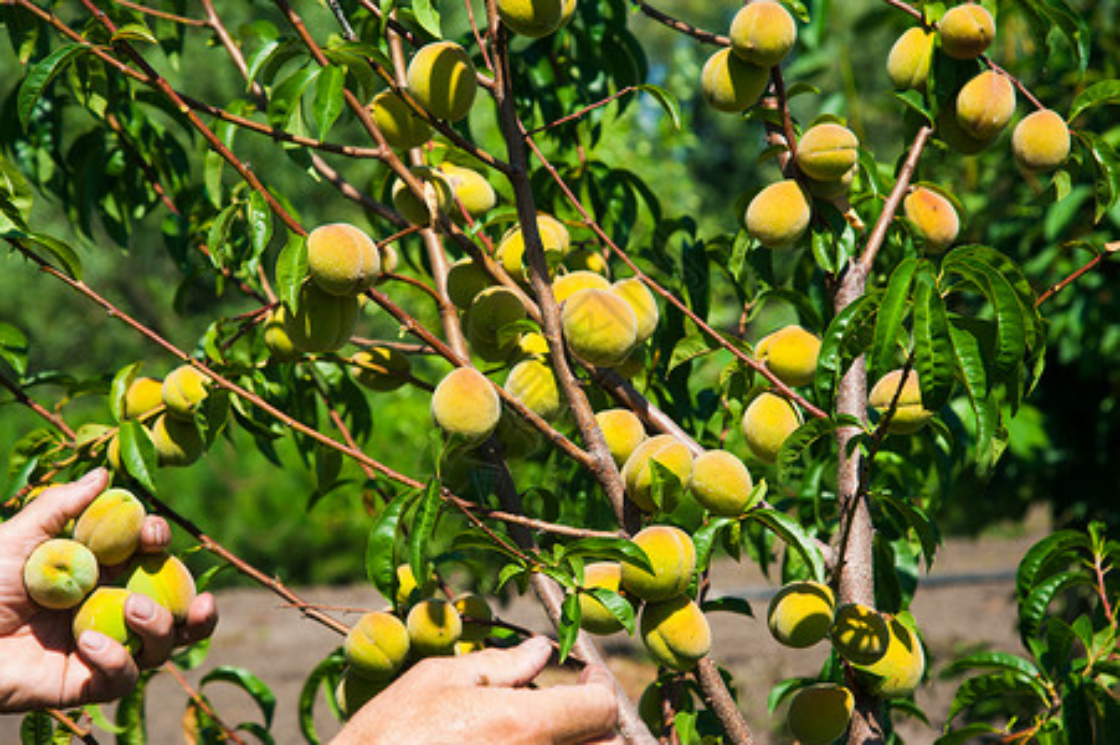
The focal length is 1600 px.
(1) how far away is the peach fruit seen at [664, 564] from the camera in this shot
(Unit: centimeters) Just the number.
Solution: 106.5
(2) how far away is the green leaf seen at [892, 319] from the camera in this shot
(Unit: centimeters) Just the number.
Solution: 99.1
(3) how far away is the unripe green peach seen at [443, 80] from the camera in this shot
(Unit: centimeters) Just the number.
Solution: 111.2
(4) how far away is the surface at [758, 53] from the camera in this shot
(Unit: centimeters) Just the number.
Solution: 118.4
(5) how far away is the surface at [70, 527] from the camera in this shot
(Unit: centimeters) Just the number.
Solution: 117.3
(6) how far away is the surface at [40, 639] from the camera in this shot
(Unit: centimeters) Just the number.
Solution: 121.4
